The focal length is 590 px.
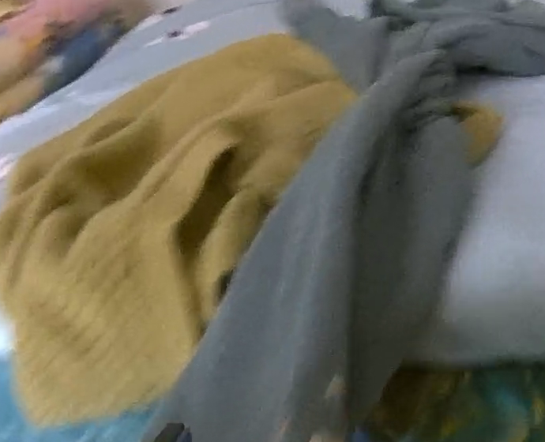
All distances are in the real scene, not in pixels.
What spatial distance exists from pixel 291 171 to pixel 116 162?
16.2 cm

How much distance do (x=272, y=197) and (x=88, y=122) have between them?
36.0 cm

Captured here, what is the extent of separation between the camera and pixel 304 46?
470mm

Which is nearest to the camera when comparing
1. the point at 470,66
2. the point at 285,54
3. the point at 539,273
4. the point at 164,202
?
the point at 539,273

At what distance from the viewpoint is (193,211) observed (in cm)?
32.5

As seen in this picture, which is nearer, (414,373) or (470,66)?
(414,373)

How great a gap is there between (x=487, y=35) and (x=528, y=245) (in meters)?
0.213

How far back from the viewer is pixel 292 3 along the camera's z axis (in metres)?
0.525

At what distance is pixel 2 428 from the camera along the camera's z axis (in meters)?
0.325

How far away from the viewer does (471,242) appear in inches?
10.24

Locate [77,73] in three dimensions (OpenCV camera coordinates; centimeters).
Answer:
(-40.8, -32.1, 118.1)

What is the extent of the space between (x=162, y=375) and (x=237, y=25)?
2.587 ft

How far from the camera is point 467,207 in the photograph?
0.281 metres

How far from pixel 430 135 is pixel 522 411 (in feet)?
0.464

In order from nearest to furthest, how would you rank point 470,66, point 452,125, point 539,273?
1. point 539,273
2. point 452,125
3. point 470,66

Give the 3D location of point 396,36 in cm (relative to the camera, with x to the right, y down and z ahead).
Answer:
(9.5, -14.7, 44.4)

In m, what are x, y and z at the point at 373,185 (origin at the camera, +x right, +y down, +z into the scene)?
(0.045, -0.017, 0.264)

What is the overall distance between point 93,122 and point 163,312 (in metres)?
0.362

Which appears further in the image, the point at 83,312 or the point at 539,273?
the point at 83,312

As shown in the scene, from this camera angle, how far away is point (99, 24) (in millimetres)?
1285

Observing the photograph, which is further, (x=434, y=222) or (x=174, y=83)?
(x=174, y=83)

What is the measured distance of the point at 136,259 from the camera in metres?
0.310

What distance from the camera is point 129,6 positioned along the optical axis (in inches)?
64.69
